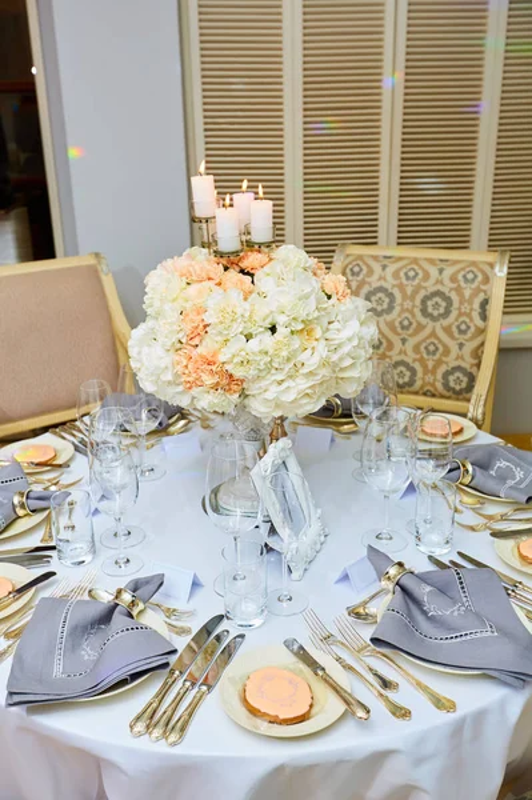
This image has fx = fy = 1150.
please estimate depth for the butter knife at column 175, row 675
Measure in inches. 56.1 in
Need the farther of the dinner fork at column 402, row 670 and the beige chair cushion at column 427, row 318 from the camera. The beige chair cushion
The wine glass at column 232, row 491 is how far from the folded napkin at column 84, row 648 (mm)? 303 mm
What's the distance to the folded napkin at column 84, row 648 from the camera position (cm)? 145.2 cm
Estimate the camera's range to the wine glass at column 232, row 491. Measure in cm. 160.8 cm
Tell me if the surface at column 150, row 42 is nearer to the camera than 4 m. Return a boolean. True
